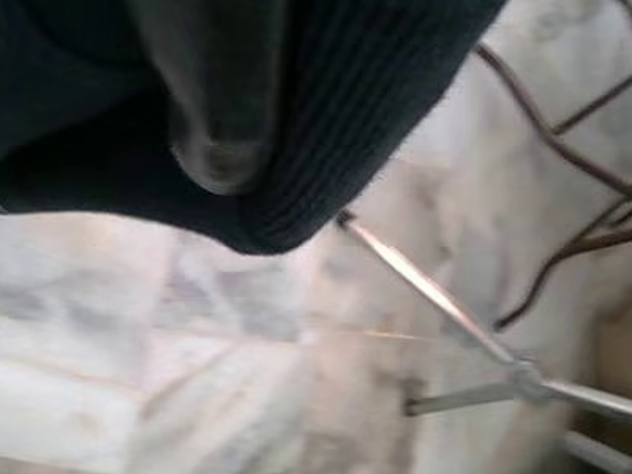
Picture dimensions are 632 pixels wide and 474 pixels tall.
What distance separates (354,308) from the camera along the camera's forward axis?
106.4 cm

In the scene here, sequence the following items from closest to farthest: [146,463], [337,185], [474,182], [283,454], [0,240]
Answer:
1. [337,185]
2. [0,240]
3. [146,463]
4. [283,454]
5. [474,182]

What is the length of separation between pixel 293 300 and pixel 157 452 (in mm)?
298

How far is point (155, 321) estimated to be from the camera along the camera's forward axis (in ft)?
2.734

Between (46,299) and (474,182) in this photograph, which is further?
(474,182)

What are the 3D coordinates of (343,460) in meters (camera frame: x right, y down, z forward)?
(0.048, 0.393, 1.113)

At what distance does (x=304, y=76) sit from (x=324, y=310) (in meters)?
0.953

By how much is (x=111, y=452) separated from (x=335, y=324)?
0.404m

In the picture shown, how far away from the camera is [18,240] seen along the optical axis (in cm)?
70.2

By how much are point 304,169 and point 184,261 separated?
30.81 inches

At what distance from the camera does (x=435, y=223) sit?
1.160 metres

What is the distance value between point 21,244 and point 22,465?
0.280 metres

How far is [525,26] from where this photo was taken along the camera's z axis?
122.5 cm

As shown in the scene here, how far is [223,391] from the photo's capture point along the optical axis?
3.023 feet

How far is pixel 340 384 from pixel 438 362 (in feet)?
0.831

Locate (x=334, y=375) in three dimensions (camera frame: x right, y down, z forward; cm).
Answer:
(3.0, 23.2, 106.0)

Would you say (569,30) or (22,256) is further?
(569,30)

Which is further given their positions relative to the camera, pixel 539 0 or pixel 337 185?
pixel 539 0

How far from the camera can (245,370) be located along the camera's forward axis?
3.084 ft

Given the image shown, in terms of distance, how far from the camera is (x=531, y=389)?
3.010ft

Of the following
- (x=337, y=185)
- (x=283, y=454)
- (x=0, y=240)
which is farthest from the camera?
(x=283, y=454)

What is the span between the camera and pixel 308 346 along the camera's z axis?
3.319ft

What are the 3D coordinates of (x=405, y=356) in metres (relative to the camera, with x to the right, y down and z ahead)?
(0.162, 0.219, 1.171)
